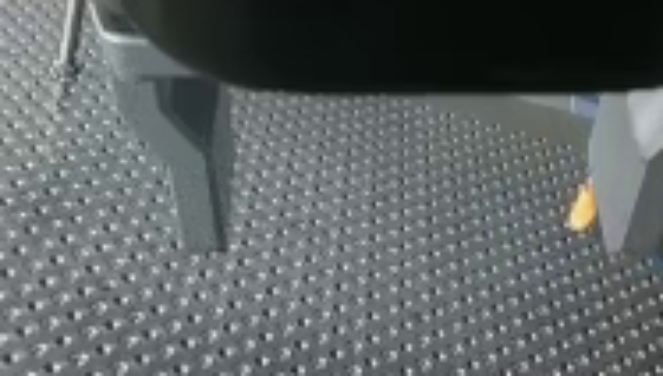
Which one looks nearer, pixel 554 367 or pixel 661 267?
pixel 554 367

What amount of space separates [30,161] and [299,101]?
0.231 meters

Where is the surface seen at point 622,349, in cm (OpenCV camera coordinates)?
(17.9, 10.0, 66.6)

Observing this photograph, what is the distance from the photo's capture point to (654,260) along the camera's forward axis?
0.762 meters

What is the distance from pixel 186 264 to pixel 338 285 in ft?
0.302

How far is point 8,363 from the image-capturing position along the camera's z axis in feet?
1.704

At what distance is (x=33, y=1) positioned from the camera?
0.828 metres

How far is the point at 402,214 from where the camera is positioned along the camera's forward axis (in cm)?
72.5

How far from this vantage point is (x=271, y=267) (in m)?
0.636

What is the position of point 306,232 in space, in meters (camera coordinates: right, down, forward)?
(-0.016, 0.028, 0.676)

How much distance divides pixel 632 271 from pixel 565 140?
0.562ft

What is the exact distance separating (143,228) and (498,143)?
0.329m

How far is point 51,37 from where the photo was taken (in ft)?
2.593

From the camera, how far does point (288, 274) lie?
0.636m

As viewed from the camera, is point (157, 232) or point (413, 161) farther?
point (413, 161)

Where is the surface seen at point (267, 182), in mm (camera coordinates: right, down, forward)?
(-42, -4, 712)

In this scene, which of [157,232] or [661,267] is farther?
[661,267]

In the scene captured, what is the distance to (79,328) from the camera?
551 millimetres

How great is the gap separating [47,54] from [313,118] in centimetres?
19.6

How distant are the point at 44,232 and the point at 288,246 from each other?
0.145 metres

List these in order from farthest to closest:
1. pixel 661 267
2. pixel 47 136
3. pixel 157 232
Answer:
pixel 661 267
pixel 47 136
pixel 157 232

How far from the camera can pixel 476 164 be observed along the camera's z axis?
81.0cm

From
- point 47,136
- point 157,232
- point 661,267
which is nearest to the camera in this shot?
point 157,232
